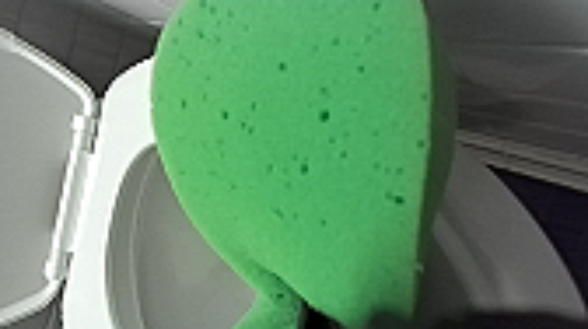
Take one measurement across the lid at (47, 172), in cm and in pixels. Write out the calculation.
True span ~ 29.5 cm
Endpoints: (47, 57), (47, 302)
Apparent span = 302 - 57 = 245 px
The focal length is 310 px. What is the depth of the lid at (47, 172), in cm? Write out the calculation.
Distance = focal length * true span / apparent span = 310 * 29.5 / 245 = 37.3 cm
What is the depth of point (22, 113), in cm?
34.1
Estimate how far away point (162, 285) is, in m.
0.403
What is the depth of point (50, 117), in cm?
35.5
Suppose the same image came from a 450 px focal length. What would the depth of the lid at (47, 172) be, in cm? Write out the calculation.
Distance = focal length * true span / apparent span = 450 * 29.5 / 245 = 54.2 cm
